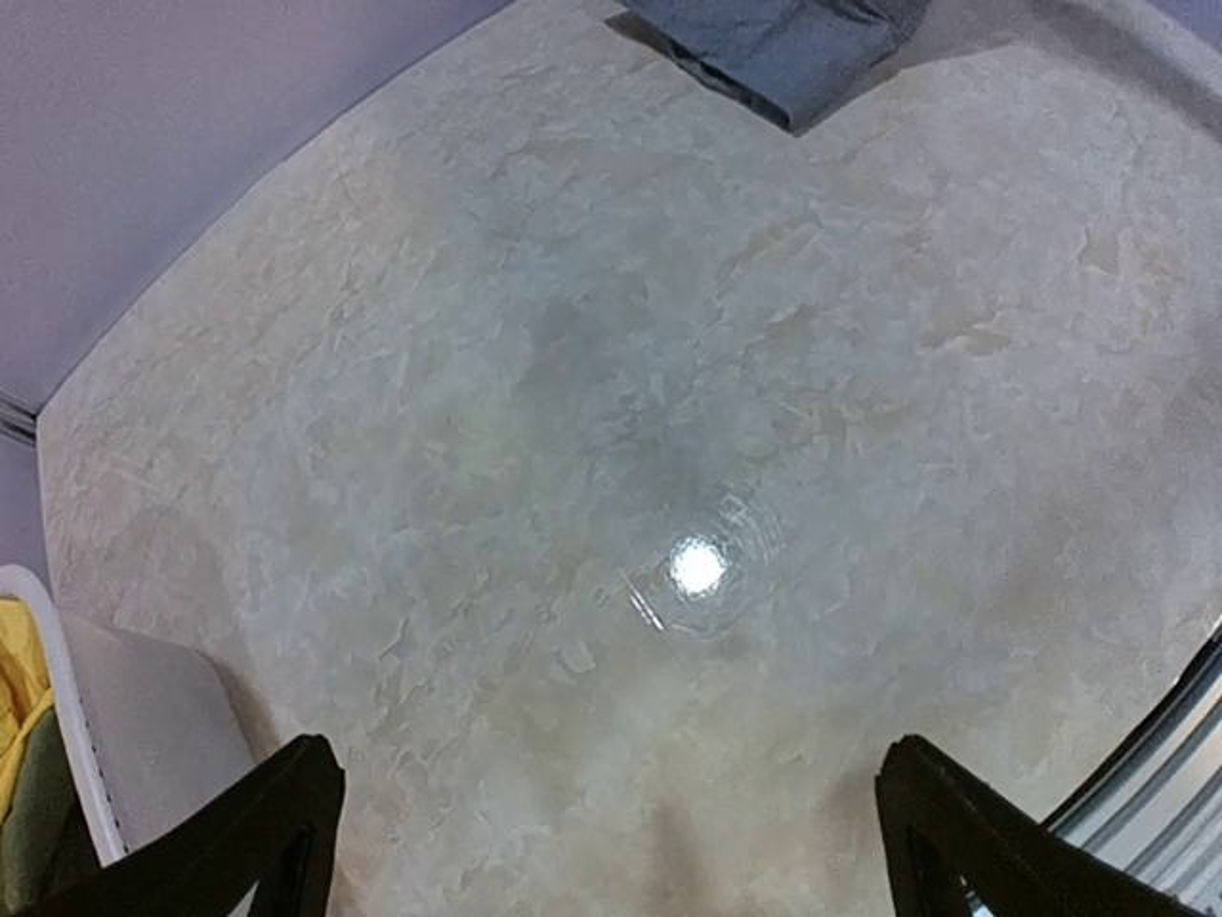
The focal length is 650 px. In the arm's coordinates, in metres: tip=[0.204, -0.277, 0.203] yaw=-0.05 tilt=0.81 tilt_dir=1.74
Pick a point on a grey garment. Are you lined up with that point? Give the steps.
Grey garment: pixel (787, 58)
Spot straight below the gripper: (705, 716)
Gap right in the picture ≈ 0.081 m
Gap up in the picture ≈ 0.387 m
Picture right, in the arm's axes = (cos(yaw), sin(yaw)) = (cos(-0.05), sin(-0.05)) = (0.999, -0.050)
Picture up, in the arm's axes = (-sin(yaw), cos(yaw)) = (0.050, 0.999)
Move = gap right · picture right + gap up · picture up = 0.081 · (0.999, -0.050) + 0.387 · (0.050, 0.999) = (0.100, 0.383) m
Target = tip + move = (0.204, -0.277) + (0.100, 0.383) = (0.304, 0.106) m
Length of the move = √(0.100² + 0.383²) = 0.396 m
Lined up (within 0.02 m)? 0.396 ≥ 0.02, so no
